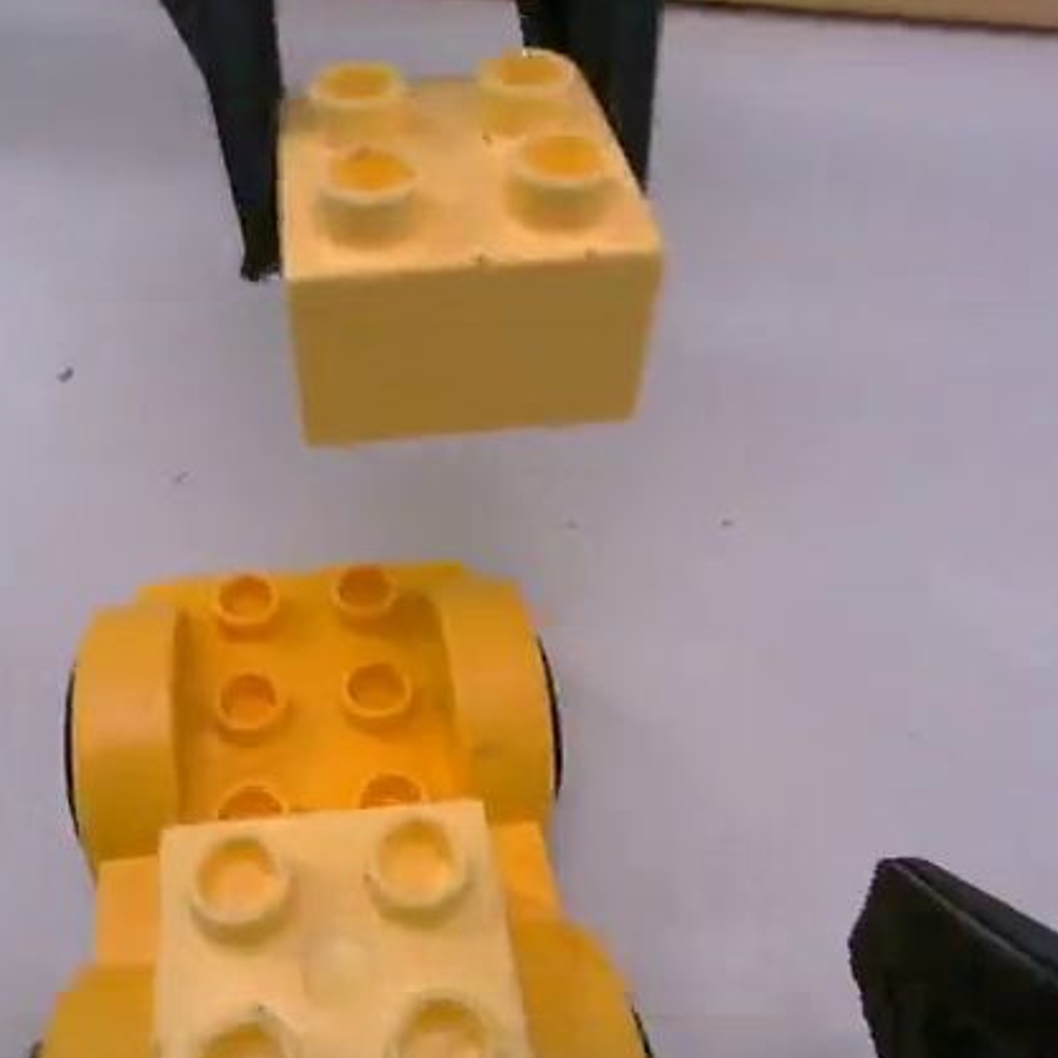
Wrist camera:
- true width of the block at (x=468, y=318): 3.2 centimetres
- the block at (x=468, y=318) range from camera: 8.5 centimetres
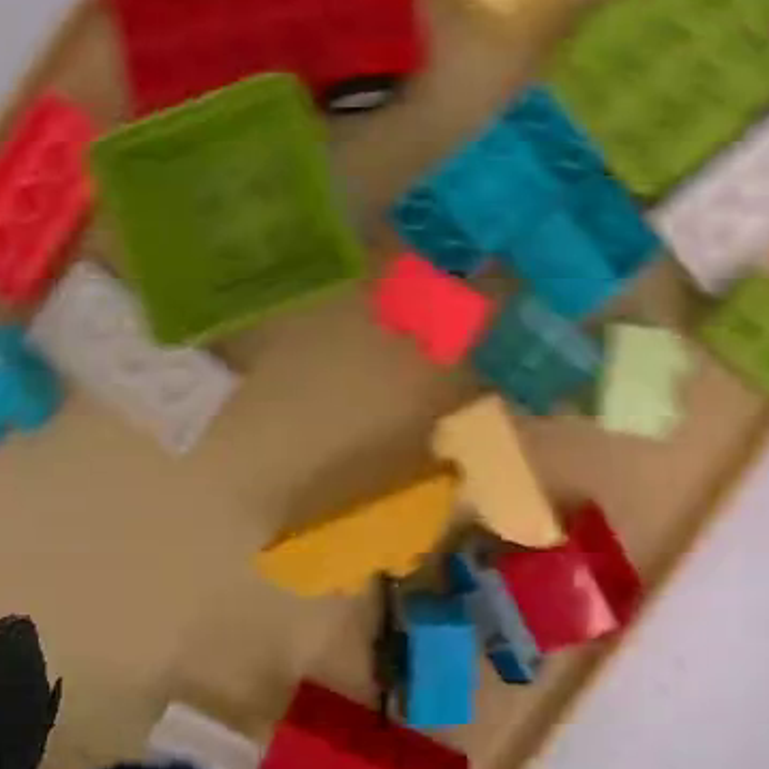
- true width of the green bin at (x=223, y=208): 6.5 centimetres
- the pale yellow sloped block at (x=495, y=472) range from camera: 24.7 centimetres
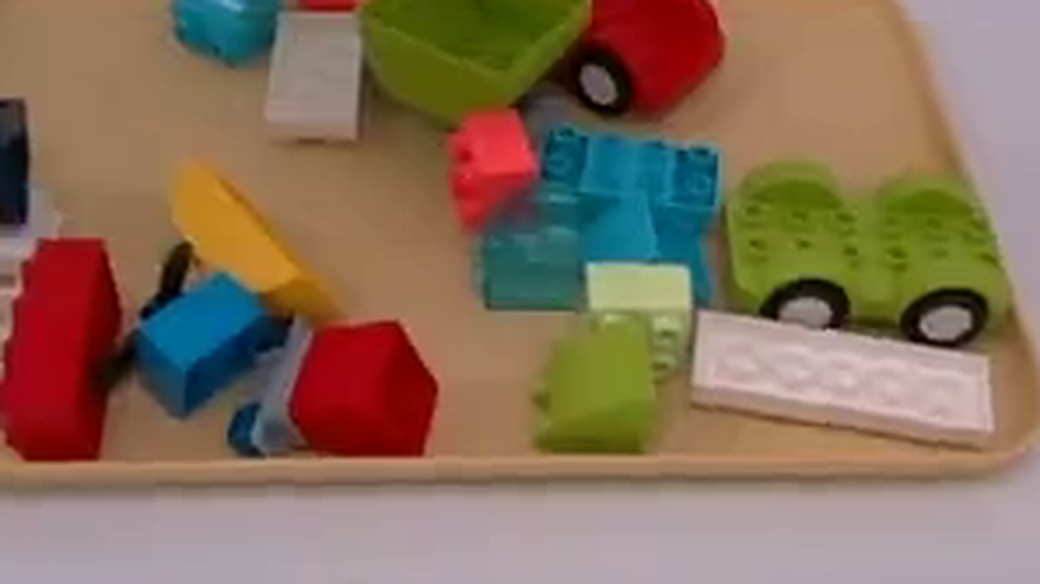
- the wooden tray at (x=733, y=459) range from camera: 41.5 centimetres
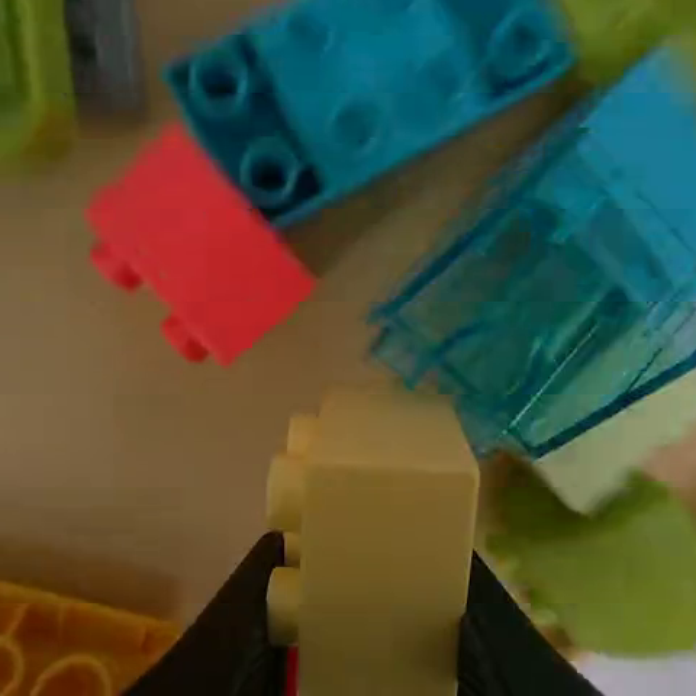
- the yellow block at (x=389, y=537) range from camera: 6.1 centimetres
